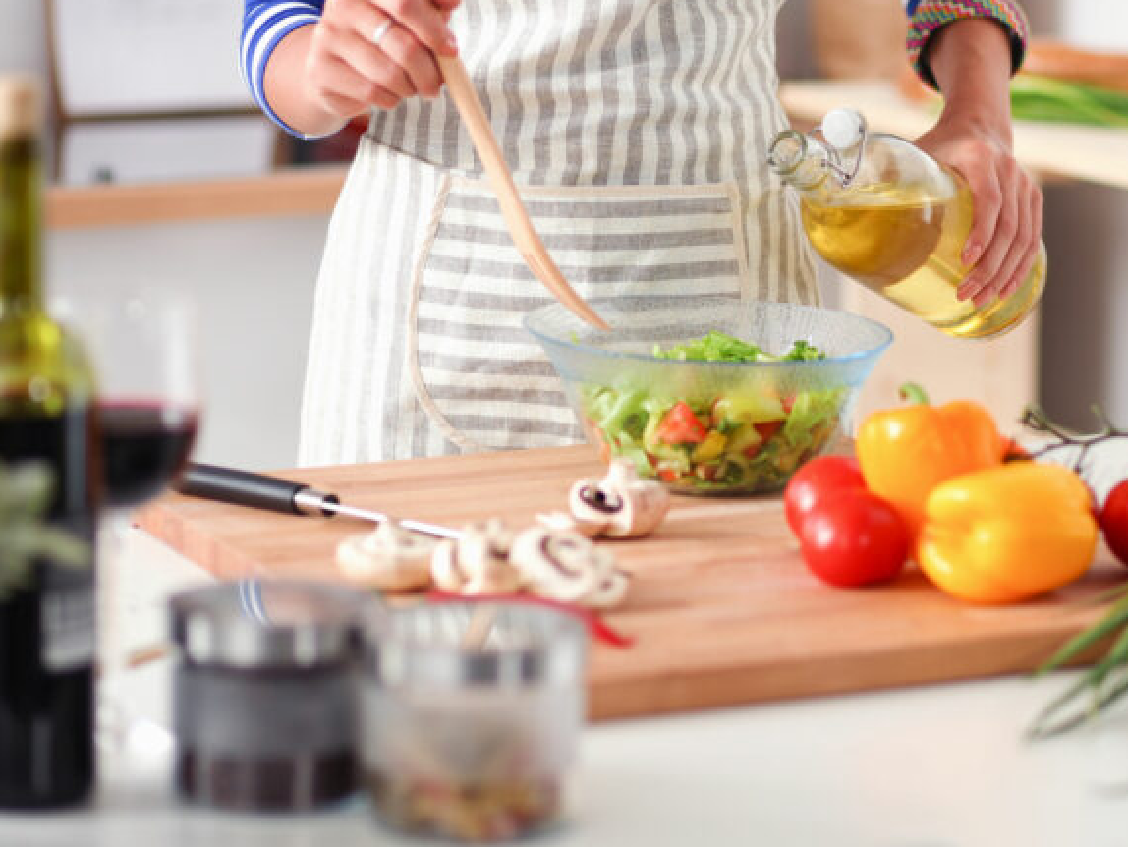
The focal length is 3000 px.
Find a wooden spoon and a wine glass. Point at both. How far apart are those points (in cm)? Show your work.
Wooden spoon: pixel (464, 99), depth ≈ 161.4 cm
Wine glass: pixel (136, 447), depth ≈ 127.0 cm
Gap in the image plane ≈ 20.6 cm
Depth gap = 161.4 - 127.0 = 34.4 cm
Straight-line distance = √(gap in the image plane² + depth gap²) = √(20.6² + 34.4²) = 40.1 cm
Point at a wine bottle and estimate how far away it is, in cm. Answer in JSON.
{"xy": [52, 429], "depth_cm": 120.8}
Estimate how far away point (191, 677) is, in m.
1.229
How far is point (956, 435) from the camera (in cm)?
151.4
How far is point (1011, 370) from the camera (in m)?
3.085
